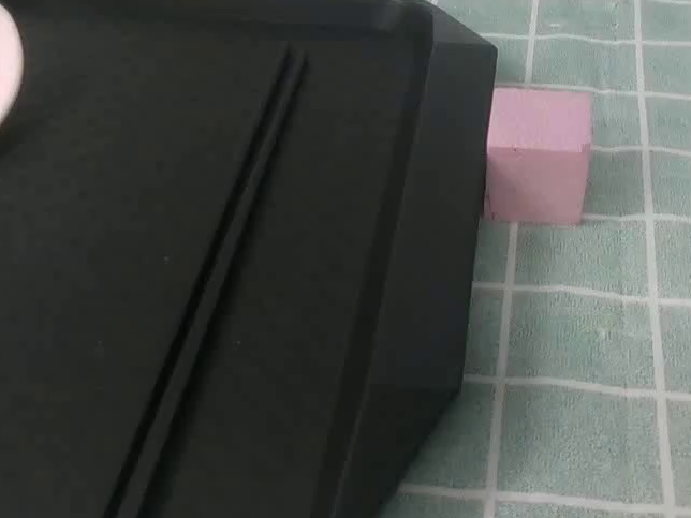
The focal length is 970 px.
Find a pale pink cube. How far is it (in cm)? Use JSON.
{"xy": [539, 154], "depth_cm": 31.2}
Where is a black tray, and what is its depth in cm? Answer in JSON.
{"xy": [47, 263], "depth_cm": 31.9}
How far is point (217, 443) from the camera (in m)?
0.266
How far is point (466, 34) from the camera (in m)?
0.382
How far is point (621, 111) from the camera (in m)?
0.385
